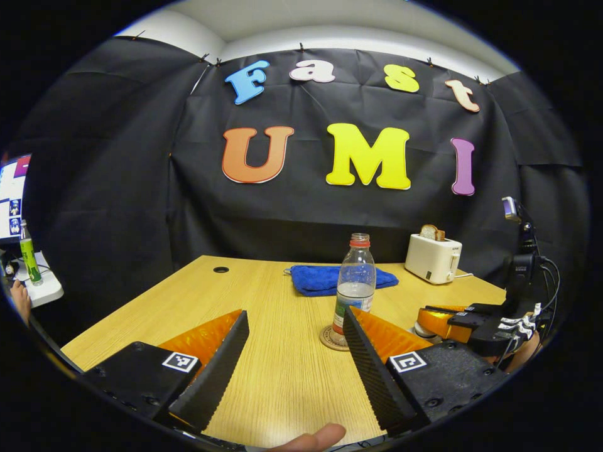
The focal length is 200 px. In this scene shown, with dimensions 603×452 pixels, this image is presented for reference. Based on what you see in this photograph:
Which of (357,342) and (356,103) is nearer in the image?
(357,342)

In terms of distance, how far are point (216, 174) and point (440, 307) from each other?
2.764 ft

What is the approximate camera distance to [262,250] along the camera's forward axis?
2.460ft

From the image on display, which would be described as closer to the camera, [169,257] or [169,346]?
[169,346]

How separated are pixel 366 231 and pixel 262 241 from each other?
391 mm

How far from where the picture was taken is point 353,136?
0.684 m

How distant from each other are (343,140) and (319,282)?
0.577m

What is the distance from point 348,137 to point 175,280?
2.629ft

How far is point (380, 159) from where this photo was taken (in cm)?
68.7

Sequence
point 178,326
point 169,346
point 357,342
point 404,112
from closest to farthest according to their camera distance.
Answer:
point 169,346 < point 357,342 < point 178,326 < point 404,112

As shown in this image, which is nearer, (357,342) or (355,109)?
(357,342)

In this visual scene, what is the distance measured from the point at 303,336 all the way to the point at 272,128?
0.801 meters

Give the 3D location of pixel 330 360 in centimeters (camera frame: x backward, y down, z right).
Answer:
(-24.2, 23.4, 4.5)

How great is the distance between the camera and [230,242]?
0.748m

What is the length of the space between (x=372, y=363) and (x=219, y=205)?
762 mm

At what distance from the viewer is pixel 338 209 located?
70.7 cm

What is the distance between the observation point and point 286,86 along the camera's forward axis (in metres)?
0.701

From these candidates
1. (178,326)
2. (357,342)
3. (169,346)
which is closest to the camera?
(169,346)

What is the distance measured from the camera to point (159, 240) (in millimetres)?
669

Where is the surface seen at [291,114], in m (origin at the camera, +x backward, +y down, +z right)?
(-0.717, -0.527, -0.042)

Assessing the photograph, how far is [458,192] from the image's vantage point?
0.639 meters

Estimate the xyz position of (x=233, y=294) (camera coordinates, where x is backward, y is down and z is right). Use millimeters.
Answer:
(-445, 190, -165)

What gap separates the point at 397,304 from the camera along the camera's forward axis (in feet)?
1.375
